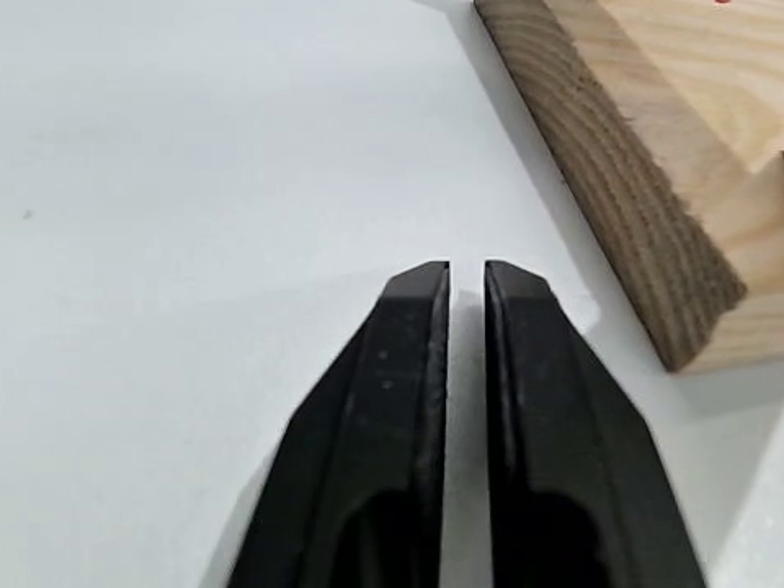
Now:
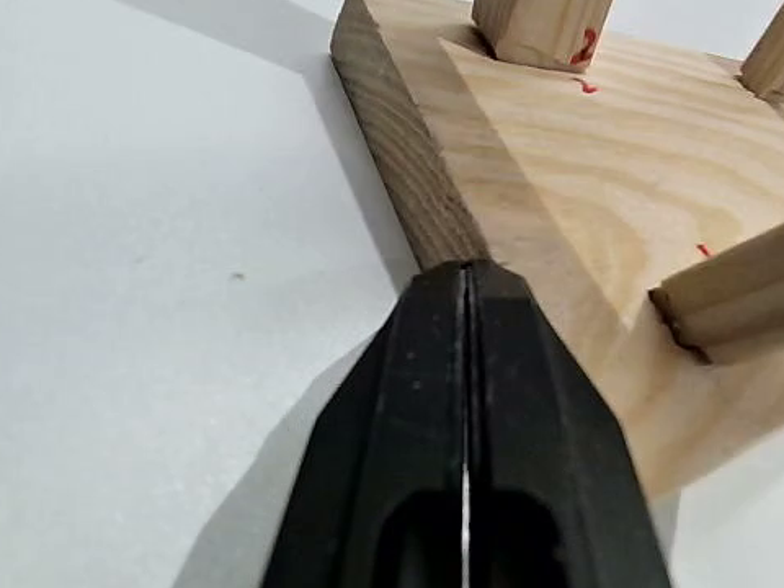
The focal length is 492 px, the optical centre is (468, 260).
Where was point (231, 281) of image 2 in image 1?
hidden
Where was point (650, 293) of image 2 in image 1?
moved
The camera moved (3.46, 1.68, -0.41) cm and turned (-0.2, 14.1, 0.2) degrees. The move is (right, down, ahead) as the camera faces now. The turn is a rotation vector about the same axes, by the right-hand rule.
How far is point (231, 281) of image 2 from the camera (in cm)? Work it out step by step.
Match in image 1: hidden, so can't triangulate
Estimated depth ≈ 10.4 cm
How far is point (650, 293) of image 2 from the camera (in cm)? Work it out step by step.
Match in image 1: it moved, so can't triangulate
Estimated depth ≈ 11.1 cm
